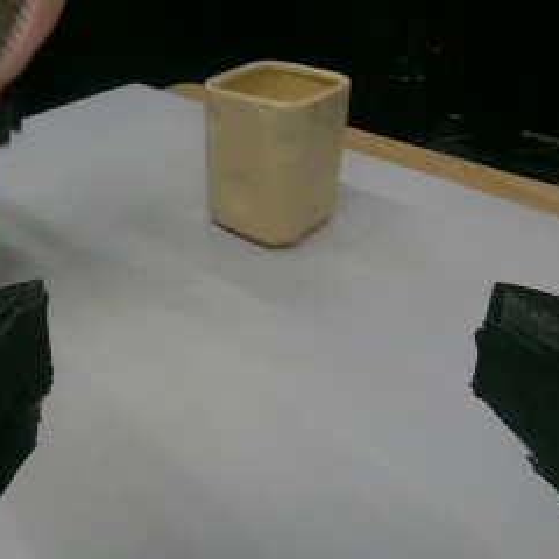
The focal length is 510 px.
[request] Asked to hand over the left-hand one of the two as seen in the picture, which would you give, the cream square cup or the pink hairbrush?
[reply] The pink hairbrush.
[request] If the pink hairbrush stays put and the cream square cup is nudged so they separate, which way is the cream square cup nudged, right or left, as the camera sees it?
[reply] Right.
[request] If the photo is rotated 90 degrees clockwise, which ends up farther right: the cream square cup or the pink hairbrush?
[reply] The pink hairbrush.
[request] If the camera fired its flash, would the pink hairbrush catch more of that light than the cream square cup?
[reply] Yes.
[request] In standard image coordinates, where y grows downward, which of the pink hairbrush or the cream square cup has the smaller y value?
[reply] The pink hairbrush.
